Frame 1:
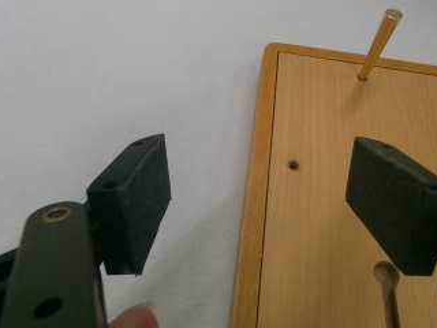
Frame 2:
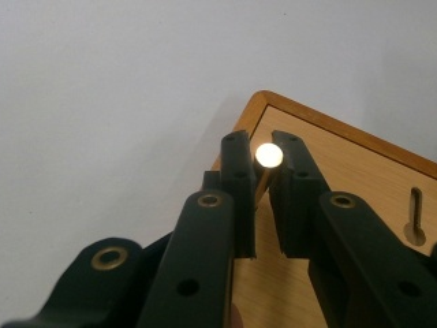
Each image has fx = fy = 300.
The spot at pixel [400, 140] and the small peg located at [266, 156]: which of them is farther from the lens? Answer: the spot at pixel [400, 140]
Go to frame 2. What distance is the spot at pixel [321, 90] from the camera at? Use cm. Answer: 18.4 cm
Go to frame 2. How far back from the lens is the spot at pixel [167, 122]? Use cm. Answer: 14.8 cm
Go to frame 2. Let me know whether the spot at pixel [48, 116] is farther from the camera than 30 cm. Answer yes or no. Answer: no
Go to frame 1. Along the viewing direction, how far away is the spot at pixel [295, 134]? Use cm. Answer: 14.3 cm
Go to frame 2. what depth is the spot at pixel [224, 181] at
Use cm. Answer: 8.0 cm
